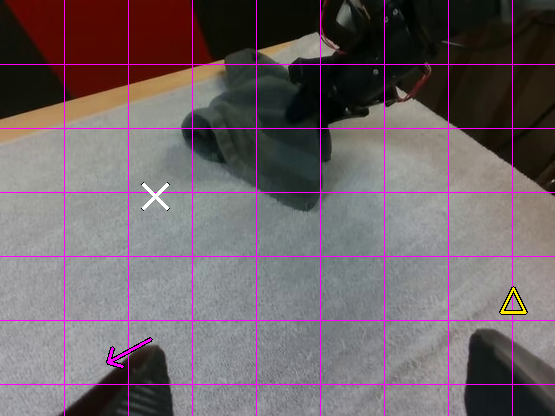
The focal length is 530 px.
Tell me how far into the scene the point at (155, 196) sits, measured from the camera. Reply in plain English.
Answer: I'd say 0.529 metres.
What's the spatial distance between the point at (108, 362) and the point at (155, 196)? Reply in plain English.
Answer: About 0.180 metres.
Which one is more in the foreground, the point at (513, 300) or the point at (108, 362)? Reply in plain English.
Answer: The point at (108, 362), by the look of it.
